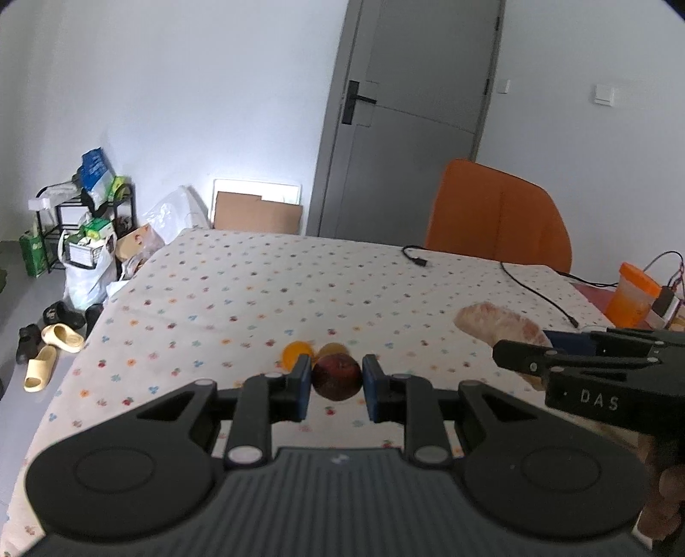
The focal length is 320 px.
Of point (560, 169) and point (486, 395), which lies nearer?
point (486, 395)

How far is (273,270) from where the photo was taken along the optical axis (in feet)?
1.194

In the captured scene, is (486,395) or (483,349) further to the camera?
(483,349)

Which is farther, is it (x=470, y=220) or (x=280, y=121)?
(x=280, y=121)

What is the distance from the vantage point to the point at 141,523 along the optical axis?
3.4cm

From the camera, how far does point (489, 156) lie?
1.490 meters

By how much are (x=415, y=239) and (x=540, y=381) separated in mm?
1747

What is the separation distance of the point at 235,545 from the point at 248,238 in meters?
0.426

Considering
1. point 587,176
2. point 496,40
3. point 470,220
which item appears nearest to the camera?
point 470,220

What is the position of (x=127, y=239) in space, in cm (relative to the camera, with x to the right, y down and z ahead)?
(-106.8, -23.7, 133.6)

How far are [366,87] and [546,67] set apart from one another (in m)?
0.912

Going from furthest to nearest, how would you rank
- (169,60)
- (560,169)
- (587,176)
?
(169,60), (560,169), (587,176)

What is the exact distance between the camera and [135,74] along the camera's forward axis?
112.4 centimetres

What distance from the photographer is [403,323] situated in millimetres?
318

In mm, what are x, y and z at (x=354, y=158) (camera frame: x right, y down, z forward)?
(76, -659, 1551)

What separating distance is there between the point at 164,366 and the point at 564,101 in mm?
1537

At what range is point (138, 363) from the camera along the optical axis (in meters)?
0.203

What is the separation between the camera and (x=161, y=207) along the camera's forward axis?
1316 millimetres

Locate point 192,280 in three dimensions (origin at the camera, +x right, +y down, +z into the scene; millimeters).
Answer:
(-157, -6, 314)

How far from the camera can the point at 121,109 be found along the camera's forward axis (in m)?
1.200

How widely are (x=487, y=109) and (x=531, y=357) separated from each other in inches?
71.74

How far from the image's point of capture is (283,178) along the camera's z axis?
156.9 centimetres

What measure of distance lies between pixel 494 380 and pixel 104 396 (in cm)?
31.9
